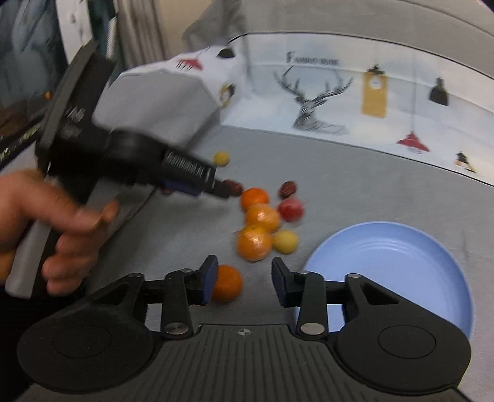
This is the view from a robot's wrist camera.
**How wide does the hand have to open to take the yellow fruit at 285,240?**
2.8 centimetres.

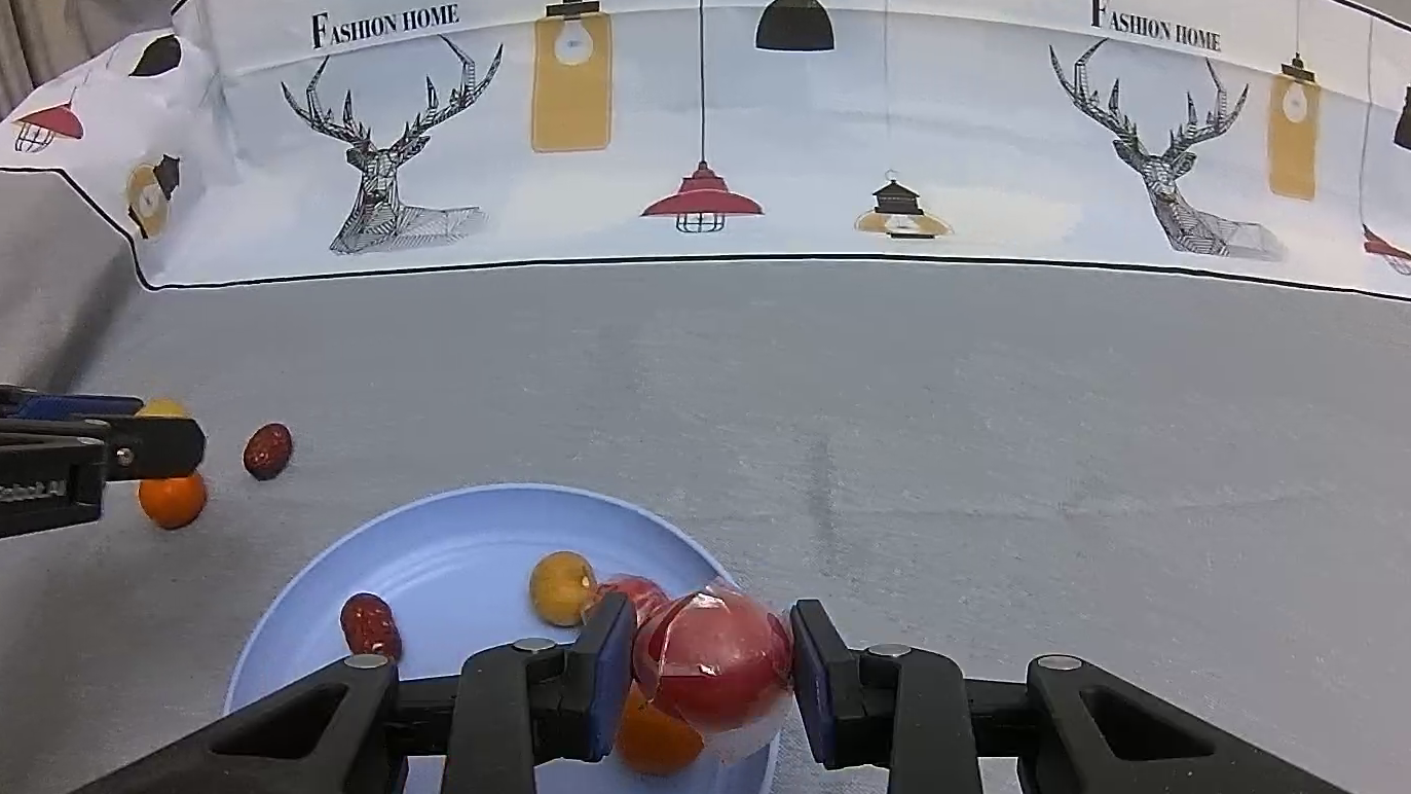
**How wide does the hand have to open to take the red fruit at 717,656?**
2.7 centimetres.

